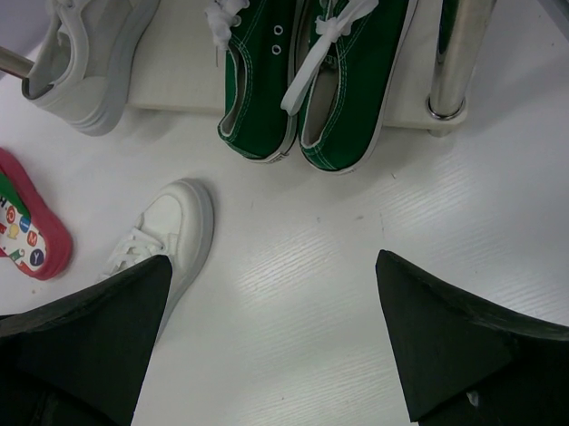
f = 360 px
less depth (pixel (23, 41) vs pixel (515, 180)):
Pixel (515, 180).
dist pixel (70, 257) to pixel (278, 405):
35.4 cm.
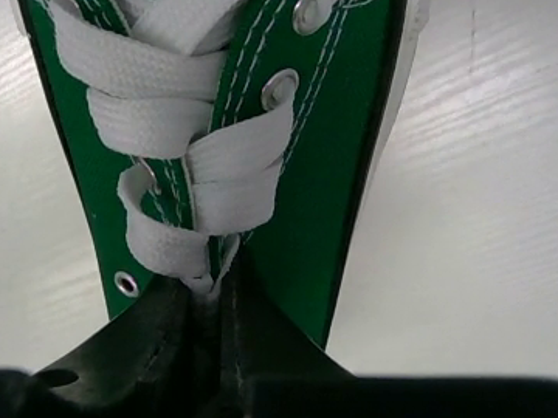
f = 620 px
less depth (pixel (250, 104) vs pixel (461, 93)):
Pixel (250, 104).
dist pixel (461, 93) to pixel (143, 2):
19.6 cm.
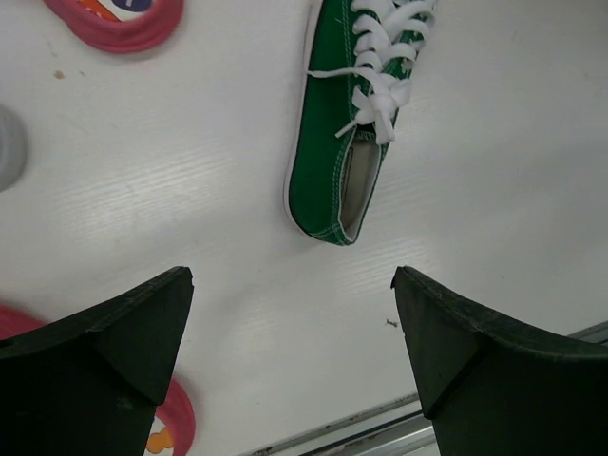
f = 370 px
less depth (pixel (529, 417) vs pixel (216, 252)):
Pixel (529, 417).
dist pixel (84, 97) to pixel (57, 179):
6.6 cm.
